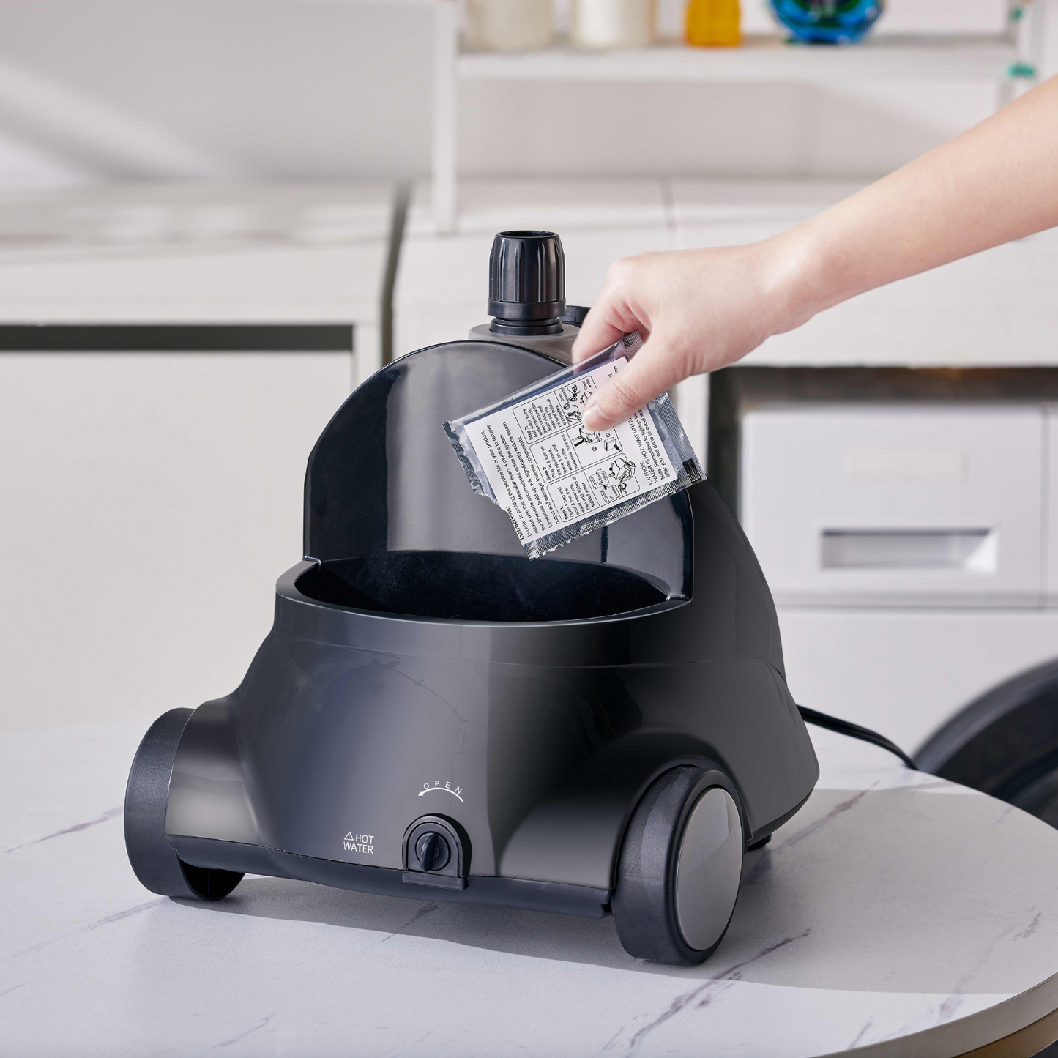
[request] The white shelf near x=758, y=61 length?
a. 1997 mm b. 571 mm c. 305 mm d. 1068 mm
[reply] b. 571 mm
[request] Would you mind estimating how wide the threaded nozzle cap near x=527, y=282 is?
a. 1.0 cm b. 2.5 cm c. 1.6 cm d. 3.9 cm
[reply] d. 3.9 cm
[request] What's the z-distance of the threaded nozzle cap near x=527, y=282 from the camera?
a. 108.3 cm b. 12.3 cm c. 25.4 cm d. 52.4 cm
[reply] a. 108.3 cm
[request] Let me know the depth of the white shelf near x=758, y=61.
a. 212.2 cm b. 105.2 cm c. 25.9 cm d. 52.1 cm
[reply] a. 212.2 cm
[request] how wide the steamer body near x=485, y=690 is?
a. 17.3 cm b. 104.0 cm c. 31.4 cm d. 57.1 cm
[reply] c. 31.4 cm
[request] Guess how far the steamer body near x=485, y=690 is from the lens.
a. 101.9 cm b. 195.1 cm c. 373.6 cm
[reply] a. 101.9 cm
